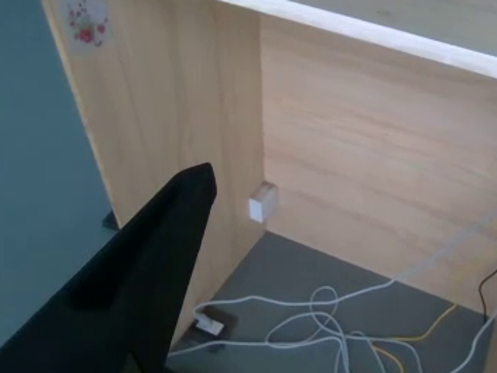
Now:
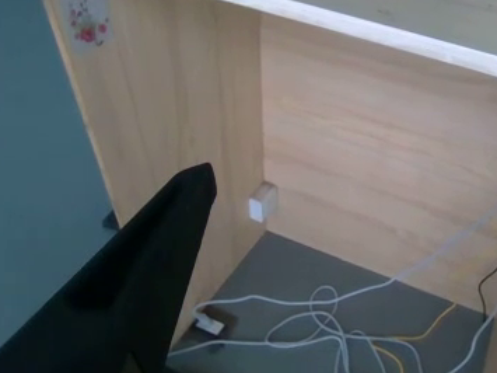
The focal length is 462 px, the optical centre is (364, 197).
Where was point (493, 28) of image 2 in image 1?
[493, 30]
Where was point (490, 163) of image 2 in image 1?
[491, 164]
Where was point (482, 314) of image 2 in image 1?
[482, 315]
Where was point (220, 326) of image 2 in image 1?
[220, 326]
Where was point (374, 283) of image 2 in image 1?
[374, 284]
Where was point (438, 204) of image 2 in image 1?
[439, 204]
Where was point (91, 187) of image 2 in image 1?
[91, 187]
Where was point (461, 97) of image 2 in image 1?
[461, 98]
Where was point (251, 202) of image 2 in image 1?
[251, 202]
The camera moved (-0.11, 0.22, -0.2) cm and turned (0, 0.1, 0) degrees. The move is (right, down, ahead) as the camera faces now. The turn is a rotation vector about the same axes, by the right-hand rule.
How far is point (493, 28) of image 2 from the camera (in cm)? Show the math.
Same point in image 1: (493, 30)
Lens distortion: small
Corrected for the turn = (493, 30) rotated by (0, -0.1, 0) degrees = (492, 30)
Shift in y = 30 - 28 = 2 px, too small to triangulate
Depth ~ 41.8 cm
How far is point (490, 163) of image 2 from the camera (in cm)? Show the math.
Same point in image 1: (491, 164)
Lens distortion: small
Corrected for the turn = (491, 164) rotated by (0, -0.1, 0) degrees = (490, 164)
Shift in y = 164 - 163 = 1 px, too small to triangulate
Depth ~ 99.5 cm
